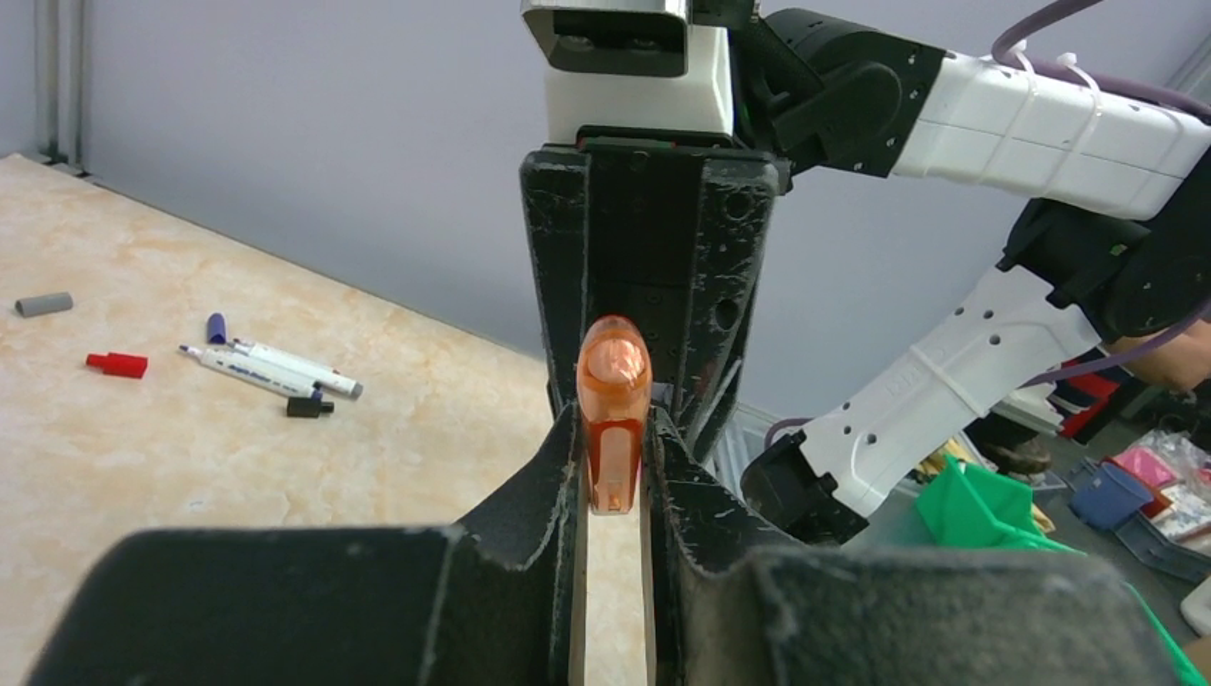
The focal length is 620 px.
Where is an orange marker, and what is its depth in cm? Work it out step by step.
Location: (614, 415)
Opposite edges: (583, 414), (646, 414)
Size in pixels = 646 - 583 = 63 px
Real size: about 1.3 cm
Depth = focal length * real size / size in pixels = 620 * 1.3 / 63 = 12.8 cm
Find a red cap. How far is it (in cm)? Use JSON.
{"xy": [116, 363], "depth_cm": 43.6}
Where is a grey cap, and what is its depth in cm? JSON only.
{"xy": [43, 303], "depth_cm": 45.3}
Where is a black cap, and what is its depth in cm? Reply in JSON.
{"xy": [307, 408], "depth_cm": 48.4}
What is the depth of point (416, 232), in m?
0.707
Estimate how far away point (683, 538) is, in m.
0.074
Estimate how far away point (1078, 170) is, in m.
0.319
